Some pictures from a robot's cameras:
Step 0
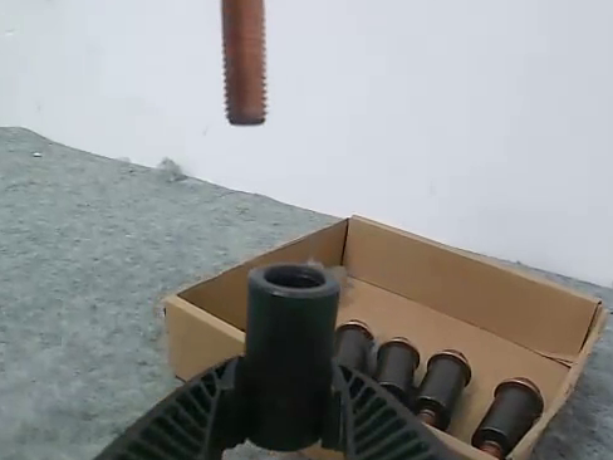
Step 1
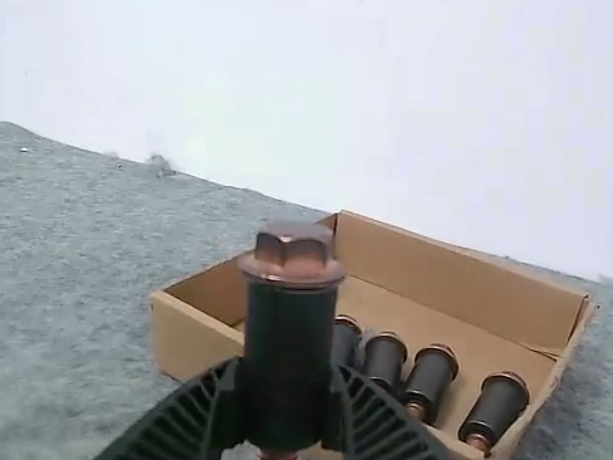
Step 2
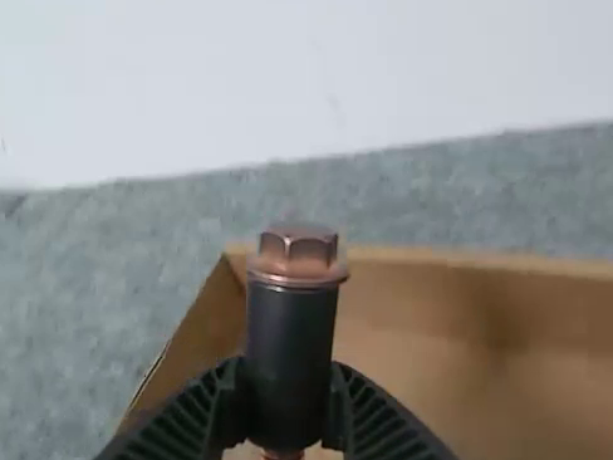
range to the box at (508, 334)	188 millimeters
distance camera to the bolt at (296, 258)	106 millimeters
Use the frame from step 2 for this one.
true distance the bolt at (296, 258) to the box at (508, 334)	112 millimeters
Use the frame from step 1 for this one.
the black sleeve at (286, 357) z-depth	109 millimeters
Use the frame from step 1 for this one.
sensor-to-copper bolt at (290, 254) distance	105 millimeters
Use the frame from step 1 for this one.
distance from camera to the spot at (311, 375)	112 millimeters
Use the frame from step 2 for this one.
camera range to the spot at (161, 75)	298 millimeters
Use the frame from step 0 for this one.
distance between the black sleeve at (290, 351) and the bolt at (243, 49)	63 millimeters
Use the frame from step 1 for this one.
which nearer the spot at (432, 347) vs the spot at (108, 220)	the spot at (432, 347)
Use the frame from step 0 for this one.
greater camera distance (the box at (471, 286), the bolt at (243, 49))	the box
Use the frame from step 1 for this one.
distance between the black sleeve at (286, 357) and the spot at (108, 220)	353 millimeters
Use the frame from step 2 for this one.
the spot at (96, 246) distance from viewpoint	329 millimeters
